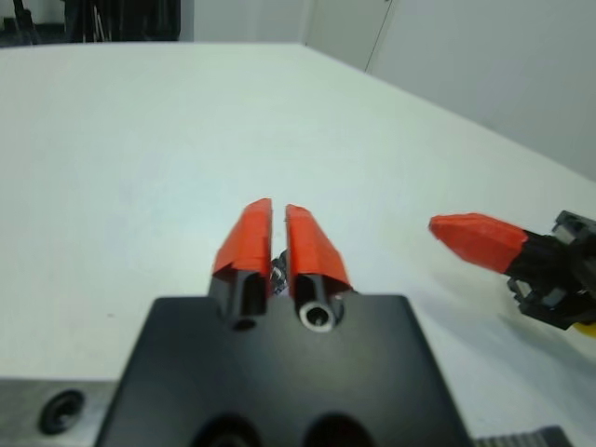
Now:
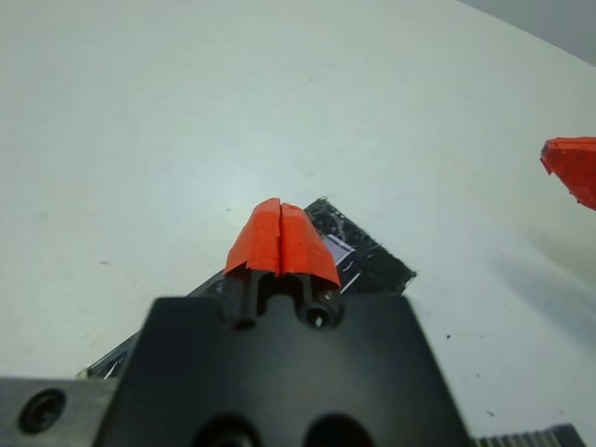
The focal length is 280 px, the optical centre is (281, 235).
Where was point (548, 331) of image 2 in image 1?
[453, 361]
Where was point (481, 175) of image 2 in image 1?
[403, 248]
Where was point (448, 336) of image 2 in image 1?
hidden
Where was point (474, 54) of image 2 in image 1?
[399, 154]
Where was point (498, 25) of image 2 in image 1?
[421, 127]
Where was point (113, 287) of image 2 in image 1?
hidden
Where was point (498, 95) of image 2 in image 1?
[417, 185]
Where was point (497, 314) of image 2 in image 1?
hidden
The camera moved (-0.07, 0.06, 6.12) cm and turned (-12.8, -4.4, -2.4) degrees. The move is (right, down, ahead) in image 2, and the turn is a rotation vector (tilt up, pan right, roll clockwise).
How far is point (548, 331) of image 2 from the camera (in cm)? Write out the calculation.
Same point in image 1: (453, 361)
Lens distortion: small
With the camera's turn undone = (453, 361) rotated by (12.8, 4.4, 2.4) degrees = (466, 303)
Shift in x = 466 - 548 = -82 px
Pixels from centre = 466 - 281 = 185 px
Depth = (focal length · move right - pixels from centre · move ahead) / shift = (280 · (-0.07) - 185 · 6.12) / (-82) = (-19.6 - 1132.2) / (-82) = -1151.8 / (-82) = 14.0 cm
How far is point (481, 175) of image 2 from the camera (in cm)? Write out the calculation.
Same point in image 1: (403, 248)
Lens distortion: small
With the camera's turn undone = (403, 248) rotated by (12.8, 4.4, 2.4) degrees = (432, 190)
Shift in x = 432 - 481 = -49 px
Pixels from centre = 432 - 281 = 151 px
Depth = (focal length · move right - pixels from centre · move ahead) / shift = (280 · (-0.07) - 151 · 6.12) / (-49) = (-19.6 - 924.12) / (-49) = -943.72 / (-49) = 19.3 cm
